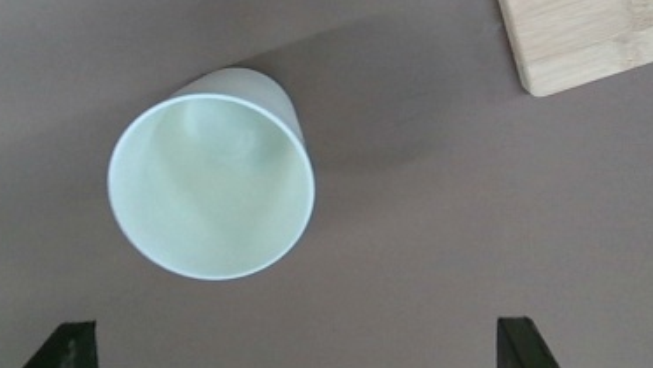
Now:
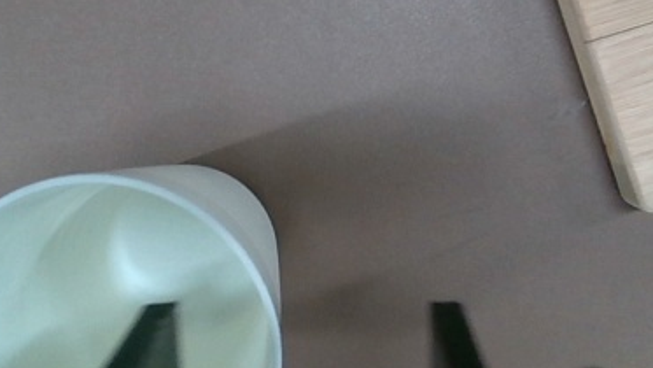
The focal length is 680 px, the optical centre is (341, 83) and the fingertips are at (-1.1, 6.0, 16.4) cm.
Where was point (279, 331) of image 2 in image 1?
[311, 172]
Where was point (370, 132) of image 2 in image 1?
[356, 43]
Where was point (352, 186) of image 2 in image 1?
[345, 78]
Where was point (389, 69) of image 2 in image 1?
[370, 1]
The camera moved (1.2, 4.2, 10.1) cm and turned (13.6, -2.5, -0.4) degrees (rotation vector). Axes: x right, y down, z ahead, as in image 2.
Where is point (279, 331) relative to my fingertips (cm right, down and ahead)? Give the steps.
Match in image 1: (311, 172)
Lens distortion: small
Corrected for the turn = (311, 172) rotated by (-13.6, 2.5, 0.4) degrees = (339, 345)
Shift in x = 339 - 279 = 60 px
Pixels from centre = 339 - 341 = -2 px
Depth = (focal length · move right - pixels from centre · move ahead) / shift = (680 · 1.2 - (-2) · 10.1) / 60 = (816 - (-20.2)) / 60 = 836.2 / 60 = 13.9 cm
Right of the camera = (x - centre x) · depth / focal length = (279 - 341) · 13.9 / 680 = -1.3 cm
Down from the camera = (y - centre y) · depth / focal length = (331 - 83) · 13.9 / 680 = 5.1 cm
From the fingertips = (right, down, depth) - fingertips = (-1.3, 5.1, 13.9) - (-1.1, 6.0, 16.4) = (-0.2, -0.9, -2.5) cm
Between the fingers? maybe
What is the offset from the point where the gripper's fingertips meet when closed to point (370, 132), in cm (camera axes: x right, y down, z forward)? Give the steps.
Match in image 1: (356, 43)
Lens distortion: small
Corrected for the turn = (356, 43) rotated by (-13.6, 2.5, 0.4) degrees = (386, 206)
Shift in y = 206 - 132 = 74 px
Pixels from centre = 206 - 83 = 123 px
Depth = (focal length · move down - pixels from centre · move ahead) / shift = (680 · 4.2 - 123 · 10.1) / 74 = (2856 - 1242.3) / 74 = 1613.7 / 74 = 21.8 cm
Right of the camera = (x - centre x) · depth / focal length = (370 - 341) · 21.8 / 680 = 0.9 cm
Down from the camera = (y - centre y) · depth / focal length = (132 - 83) · 21.8 / 680 = 1.6 cm
From the fingertips = (right, down, depth) - fingertips = (0.9, 1.6, 21.8) - (-1.1, 6.0, 16.4) = (2.0, -4.4, 5.4) cm
Between the fingers? no
